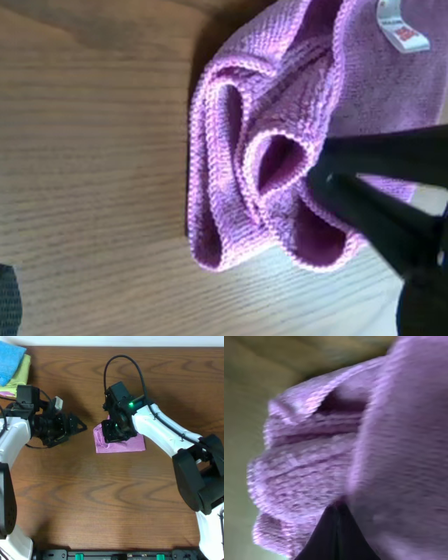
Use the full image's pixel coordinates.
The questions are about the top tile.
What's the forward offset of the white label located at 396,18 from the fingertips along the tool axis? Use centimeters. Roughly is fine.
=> 14 centimeters.
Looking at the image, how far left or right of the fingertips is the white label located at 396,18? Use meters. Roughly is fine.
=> 0.09 meters to the right.
